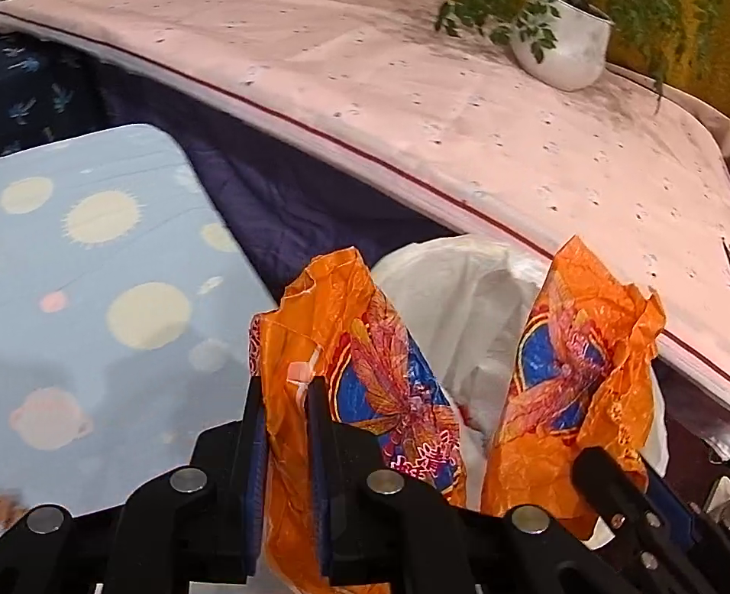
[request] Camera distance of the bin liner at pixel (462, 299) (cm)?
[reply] Somewhere near 41 centimeters.
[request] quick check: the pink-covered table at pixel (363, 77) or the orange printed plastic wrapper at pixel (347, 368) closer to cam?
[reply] That would be the orange printed plastic wrapper.
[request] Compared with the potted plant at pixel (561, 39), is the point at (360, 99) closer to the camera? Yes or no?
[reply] yes
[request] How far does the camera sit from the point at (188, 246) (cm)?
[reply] Roughly 33 centimeters from the viewpoint.
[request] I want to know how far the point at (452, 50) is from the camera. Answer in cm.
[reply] Approximately 63 centimeters.
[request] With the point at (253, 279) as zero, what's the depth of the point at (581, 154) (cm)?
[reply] It's 18 centimeters farther away.
